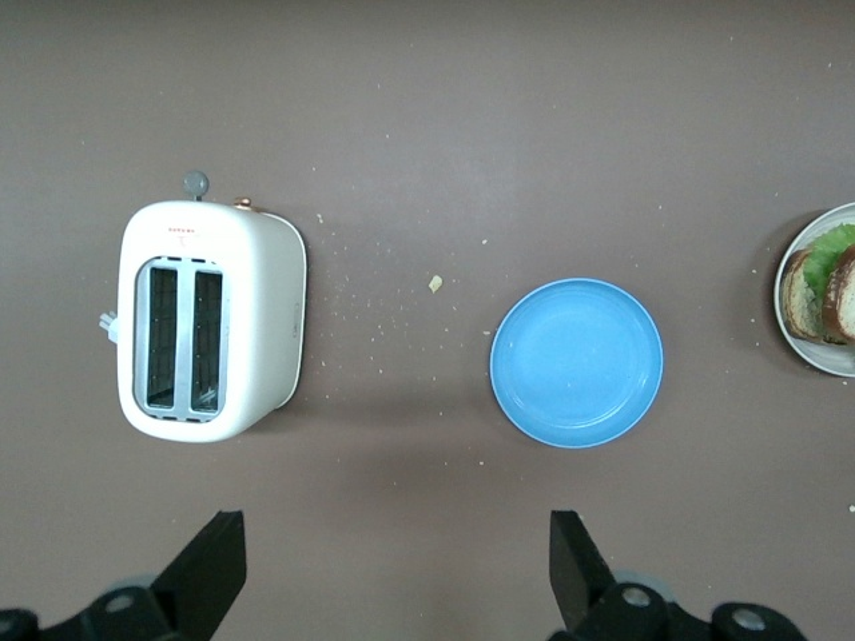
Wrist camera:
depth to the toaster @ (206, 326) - 50 cm.
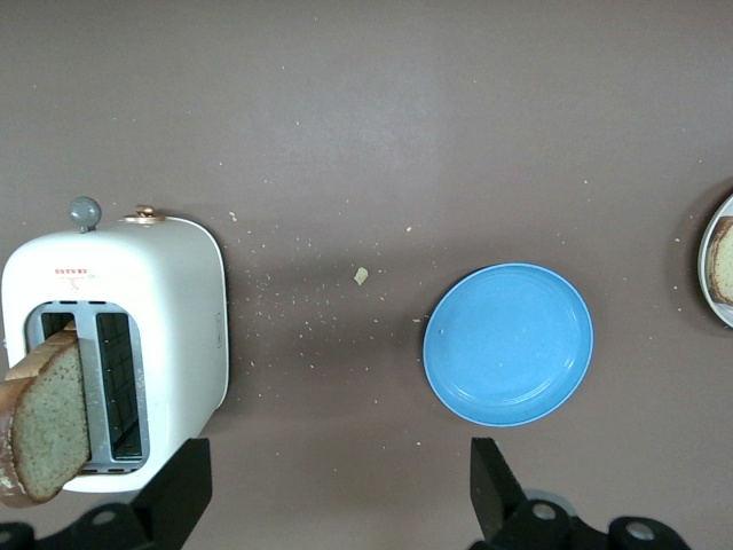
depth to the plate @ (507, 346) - 53 cm.
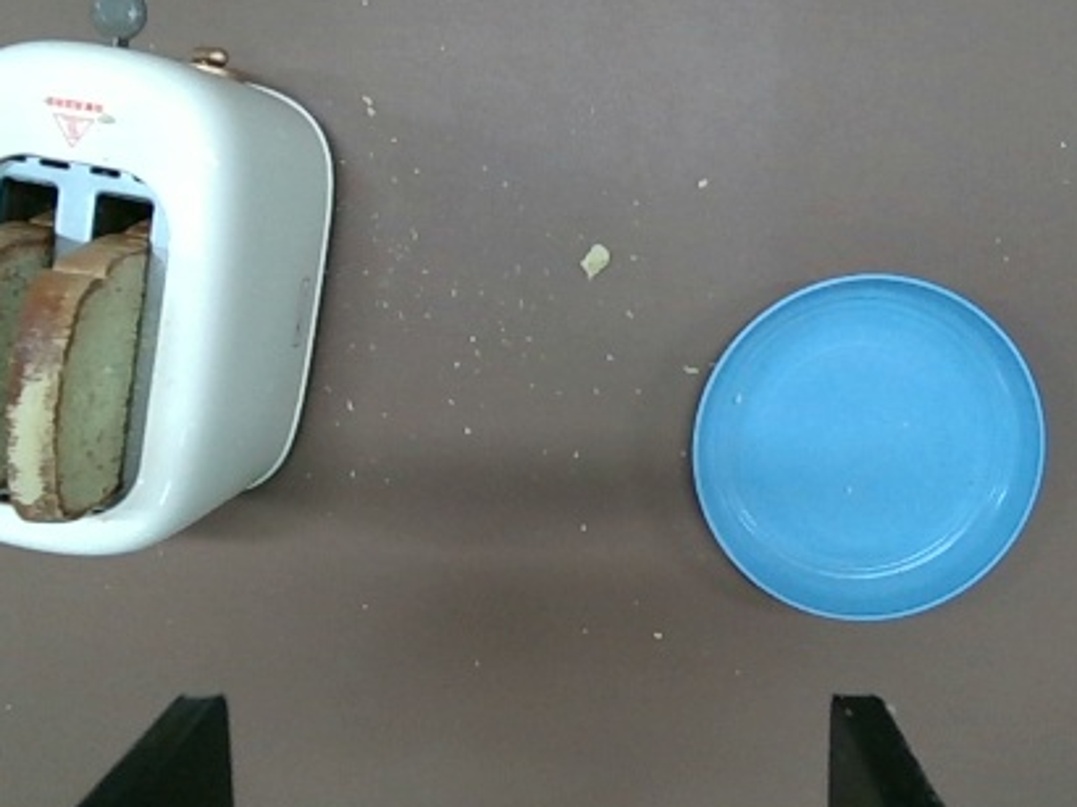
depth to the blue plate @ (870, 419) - 59 cm.
